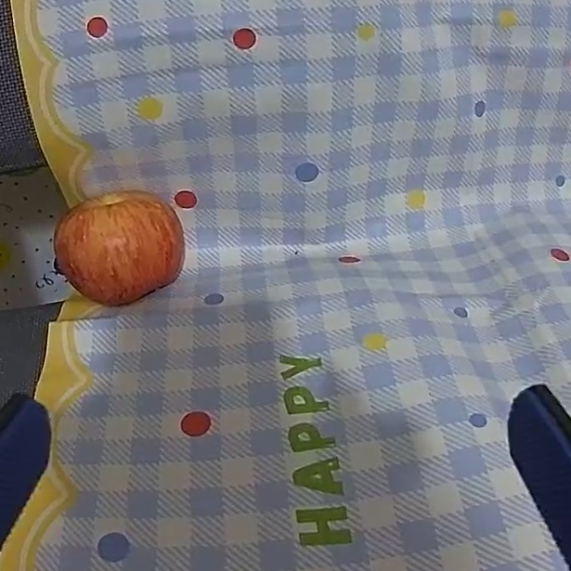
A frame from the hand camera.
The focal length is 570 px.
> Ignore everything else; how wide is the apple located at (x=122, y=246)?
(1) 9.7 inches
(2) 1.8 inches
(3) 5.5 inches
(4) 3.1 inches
(4)
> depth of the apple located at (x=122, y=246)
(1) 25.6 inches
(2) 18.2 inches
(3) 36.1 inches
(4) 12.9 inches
(4)
